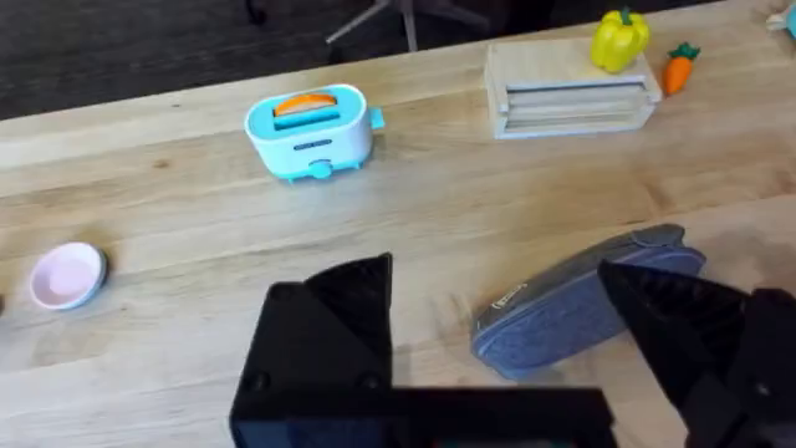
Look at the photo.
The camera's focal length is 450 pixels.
**How long is the small teal toy toaster located at [311, 126], as best you can tell?
(A) 14.5cm (B) 48.6cm (C) 21.7cm (D) 32.5cm**
(A) 14.5cm

**I need the width of the small teal toy toaster located at [311, 126].
(A) 9.9cm (B) 14.8cm**
(A) 9.9cm

**Camera distance of the small teal toy toaster located at [311, 126]?
(A) 101.6cm (B) 49.2cm (C) 209.9cm (D) 433.7cm**
(B) 49.2cm

